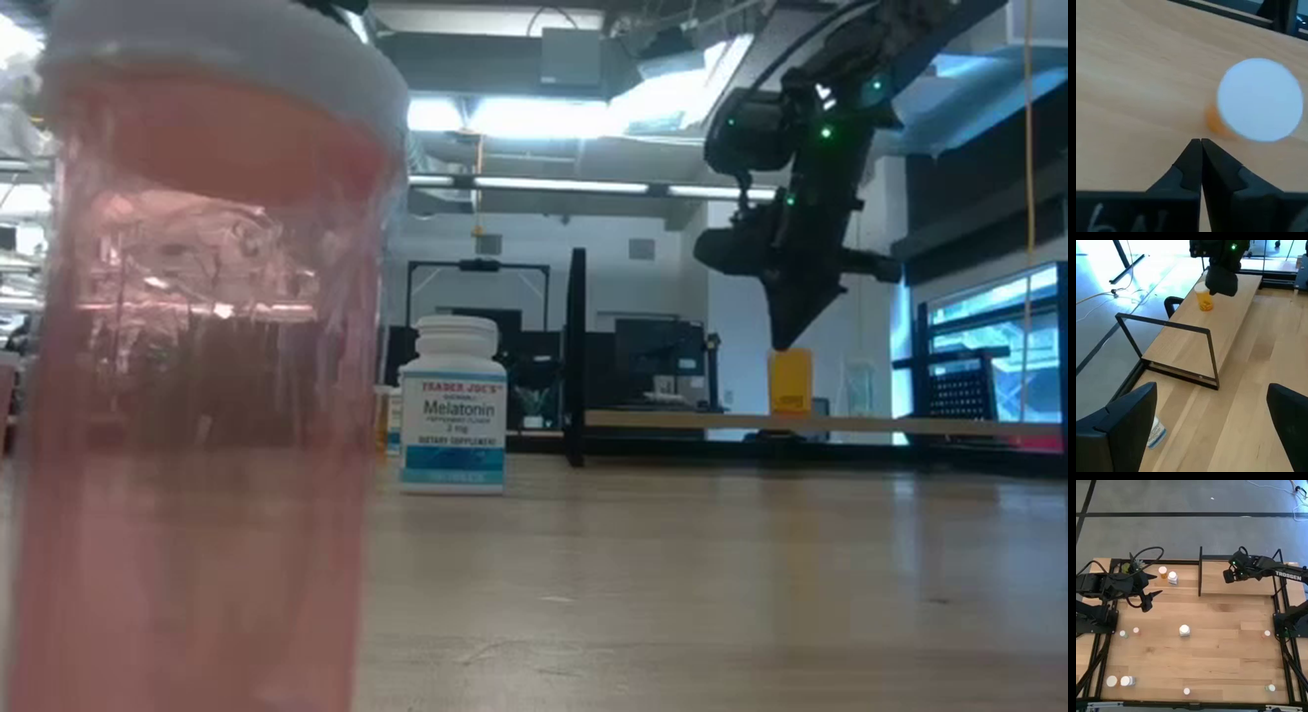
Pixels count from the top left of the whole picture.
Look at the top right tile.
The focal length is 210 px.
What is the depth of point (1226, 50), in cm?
17.7
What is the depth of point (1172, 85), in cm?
17.4
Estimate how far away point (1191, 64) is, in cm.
17.6
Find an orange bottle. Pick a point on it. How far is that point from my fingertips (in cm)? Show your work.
Where the fingertips would meet: at (1201, 151), depth ≈ 10.9 cm
Orange bottle: at (1258, 104), depth ≈ 10.1 cm
Ahead = object depth − fingertip depth = 10.1 − 10.9 = -0.8 cm
Right of the fingertips ≈ 2.7 cm
Down from the fingertips ≈ -2.4 cm
Total distance = √(ahead² + right² + down²) = √((-0.8)² + 2.7² + (-2.4)²) = 3.7 cm
